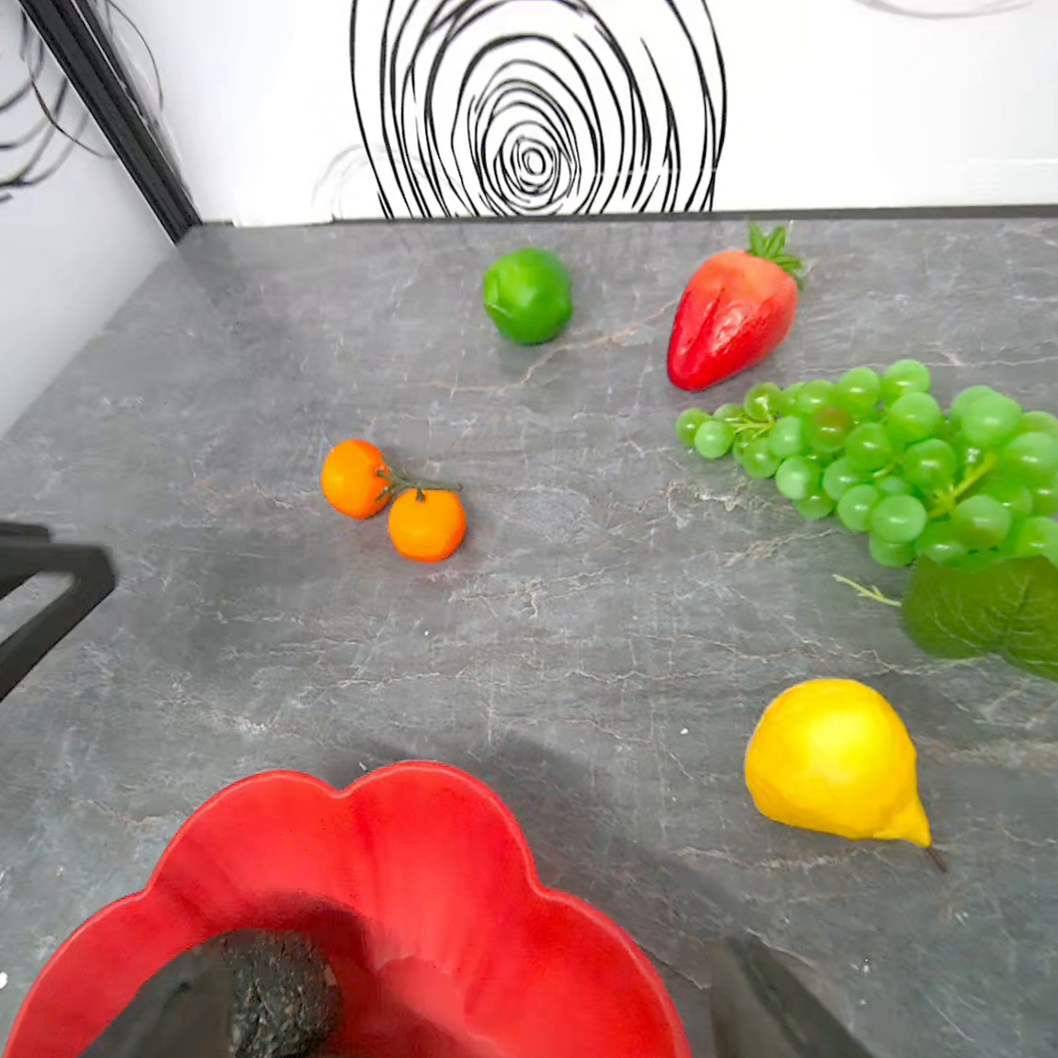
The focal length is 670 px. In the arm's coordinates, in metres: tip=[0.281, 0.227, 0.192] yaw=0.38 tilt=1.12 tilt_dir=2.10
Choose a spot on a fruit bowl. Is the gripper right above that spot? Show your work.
Fruit bowl: pixel (411, 800)
Spot straight below the gripper: (604, 1054)
Gap right in the picture: about -0.061 m
Gap up in the picture: about 0.078 m
Picture right, in the arm's axes = (cos(yaw), sin(yaw)) = (cos(0.38), sin(0.38)) = (0.929, 0.371)
Picture up, in the arm's axes = (-sin(yaw), cos(yaw)) = (-0.371, 0.929)
Move = gap right * picture right + gap up * picture up = -0.061 * (0.929, 0.371) + 0.078 * (-0.371, 0.929) = (-0.086, 0.050) m
Goal = tip + move = (0.281, 0.227) + (-0.086, 0.050) = (0.195, 0.277) m
Length of the move = sqrt((-0.086)^2 + 0.050^2) = 0.099 m
Lined up (within 0.02 m)? 0.099 >= 0.02, so no
